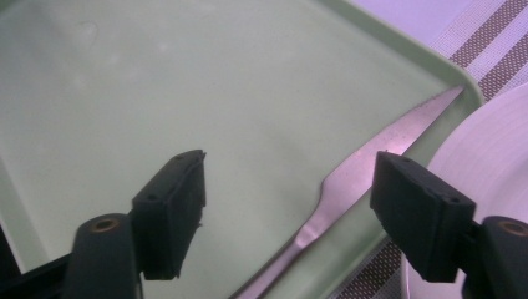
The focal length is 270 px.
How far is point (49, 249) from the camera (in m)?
0.175
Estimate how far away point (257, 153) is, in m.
0.172
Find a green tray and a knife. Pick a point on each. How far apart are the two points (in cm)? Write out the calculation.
Green tray: pixel (155, 81), depth: about 20.5 cm
Knife: pixel (366, 166), depth: about 15.5 cm
Offset across the image: about 15.4 cm
Depth offset = 20.5 - 15.5 = 5.0 cm
Distance = sqrt(offset across the image^2 + depth offset^2) = sqrt(15.4^2 + 5.0^2) = 16.2 cm
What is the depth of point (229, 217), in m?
0.162
